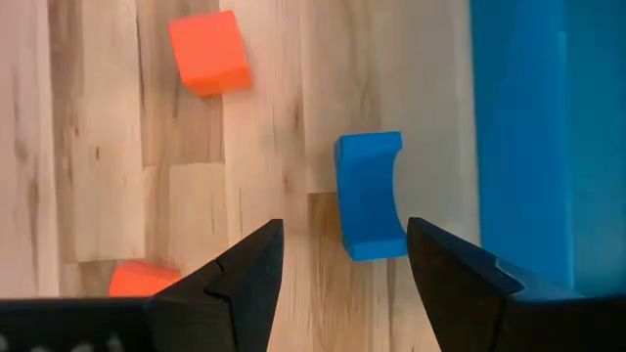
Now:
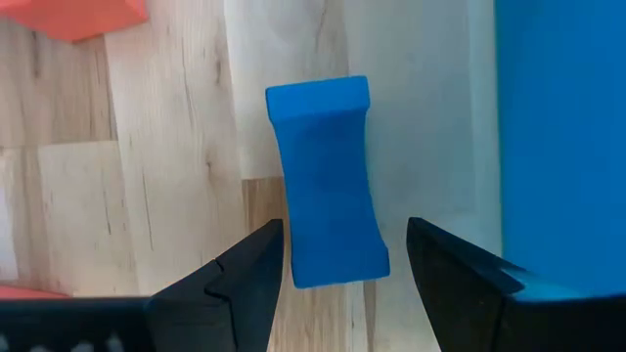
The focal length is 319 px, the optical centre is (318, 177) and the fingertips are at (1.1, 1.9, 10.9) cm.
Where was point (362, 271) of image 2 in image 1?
[387, 251]
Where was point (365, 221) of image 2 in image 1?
[393, 219]
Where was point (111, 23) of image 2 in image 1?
[229, 87]
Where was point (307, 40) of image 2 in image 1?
[355, 101]
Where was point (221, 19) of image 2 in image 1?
[301, 86]
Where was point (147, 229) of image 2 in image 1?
[239, 225]
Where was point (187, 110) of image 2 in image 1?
[273, 145]
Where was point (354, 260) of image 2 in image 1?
[383, 244]
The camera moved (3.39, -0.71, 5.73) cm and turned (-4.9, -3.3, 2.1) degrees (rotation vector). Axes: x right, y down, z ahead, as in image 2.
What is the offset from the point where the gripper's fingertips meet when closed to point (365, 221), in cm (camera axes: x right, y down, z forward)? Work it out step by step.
Same point in image 1: (393, 219)
Lens distortion: small
Corrected for the turn = (393, 219) rotated by (4.9, 3.3, -2.1) degrees = (413, 189)
Parallax in x = 413 - 365 = 48 px
Pixels from centre = 413 - 318 = 95 px
Depth = (focal length · move right - pixels from centre · move ahead) / parallax = (319 · 3.39 - 95 · 5.73) / 48 = (1081.41 - 544.35) / 48 = 537.06 / 48 = 11.2 cm
Right of the camera = (x - centre x) · depth / focal length = (365 - 318) · 11.2 / 319 = 1.7 cm
Down from the camera = (y - centre y) · depth / focal length = (221 - 177) · 11.2 / 319 = 1.5 cm
Offset = (right, down, depth) - fingertips = (1.7, 1.5, 11.2) - (1.1, 1.9, 10.9) = (0.6, -0.4, 0.3) cm
Between the fingers? yes
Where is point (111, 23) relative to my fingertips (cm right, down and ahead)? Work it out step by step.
Same point in image 1: (229, 87)
Lens distortion: small
Corrected for the turn = (229, 87) rotated by (4.9, 3.3, -2.1) degrees = (243, 61)
Parallax in x = 243 - 111 = 132 px
Pixels from centre = 243 - 318 = -75 px
Depth = (focal length · move right - pixels from centre · move ahead) / parallax = (319 · 3.39 - (-75) · 5.73) / 132 = (1081.41 - (-429.75)) / 132 = 1511.16 / 132 = 11.4 cm
Right of the camera = (x - centre x) · depth / focal length = (111 - 318) · 11.4 / 319 = -7.4 cm
Down from the camera = (y - centre y) · depth / focal length = (23 - 177) · 11.4 / 319 = -5.5 cm
Offset = (right, down, depth) - fingertips = (-7.4, -5.5, 11.4) - (1.1, 1.9, 10.9) = (-8.5, -7.4, 0.5) cm
Between the fingers? no
